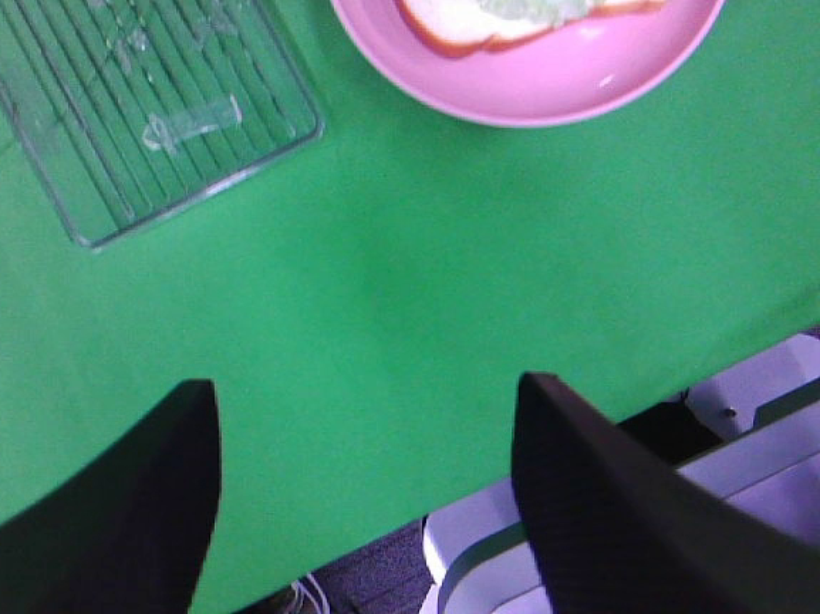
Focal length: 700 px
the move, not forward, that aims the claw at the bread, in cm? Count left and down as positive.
(-4.5, -5.6)

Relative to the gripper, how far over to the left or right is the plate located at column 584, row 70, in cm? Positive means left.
-12.4

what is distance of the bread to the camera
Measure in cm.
36.2

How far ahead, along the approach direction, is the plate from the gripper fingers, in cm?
28.3

